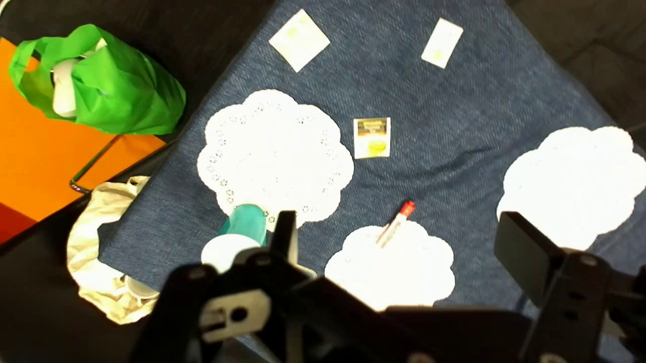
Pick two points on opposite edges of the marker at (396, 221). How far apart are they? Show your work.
Real size ~ 10.1 cm
Opposite edges: (378, 246), (412, 201)
Size in the image = sqrt((412 - 378)**2 + (246 - 201)**2) = 56 px
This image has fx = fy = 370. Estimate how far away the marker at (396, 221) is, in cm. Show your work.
Distance from the camera = focal length * real size / size in the image = 370 * 10.1 / 56 = 66.7 cm
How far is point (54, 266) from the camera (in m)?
0.801
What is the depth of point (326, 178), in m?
0.610
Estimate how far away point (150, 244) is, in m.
0.661
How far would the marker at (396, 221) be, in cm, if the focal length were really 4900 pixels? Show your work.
Distance from the camera = focal length * real size / size in the image = 4900 * 10.1 / 56 = 883.8 cm
